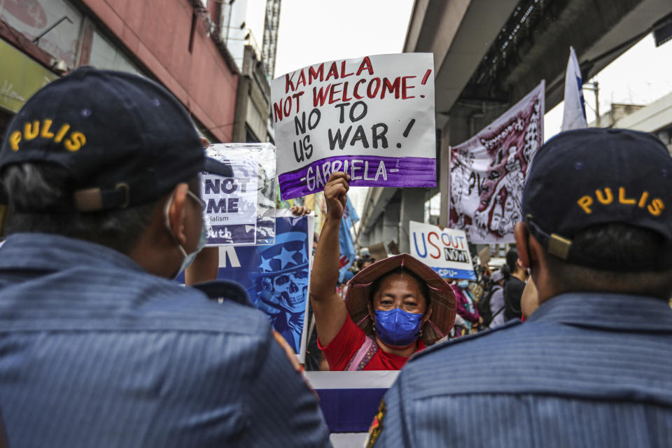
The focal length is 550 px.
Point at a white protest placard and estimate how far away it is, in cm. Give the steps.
Location: (356, 123)
Endpoints: (275, 138), (433, 108)
Apparent size = √((433 - 275)² + (138 - 108)²) = 161 px
Real size ≈ 52.4 cm
Depth = focal length · real size / apparent size = 550 · 52.4 / 161 = 179.0 cm
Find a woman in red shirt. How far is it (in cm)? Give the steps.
Location: (374, 301)
Endpoints: (324, 189), (409, 355)
Apparent size = √((409 - 324)² + (355 - 189)²) = 186 px
Real size ≈ 56.6 cm
Depth = focal length · real size / apparent size = 550 · 56.6 / 186 = 167.4 cm
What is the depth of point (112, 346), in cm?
74.1
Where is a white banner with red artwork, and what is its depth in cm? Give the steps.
Location: (495, 172)
Endpoints: (467, 238), (542, 81)
Apparent size = √((542 - 467)² + (238 - 81)²) = 174 px
Real size ≈ 110.7 cm
Depth = focal length · real size / apparent size = 550 · 110.7 / 174 = 349.9 cm
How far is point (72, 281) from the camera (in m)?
0.77
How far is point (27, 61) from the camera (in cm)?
351.3
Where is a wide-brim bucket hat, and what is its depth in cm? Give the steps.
Location: (421, 270)
Endpoints: (348, 284), (454, 306)
Apparent size = √((454 - 348)² + (306 - 284)²) = 108 px
Real size ≈ 34.4 cm
Depth = focal length · real size / apparent size = 550 · 34.4 / 108 = 175.2 cm
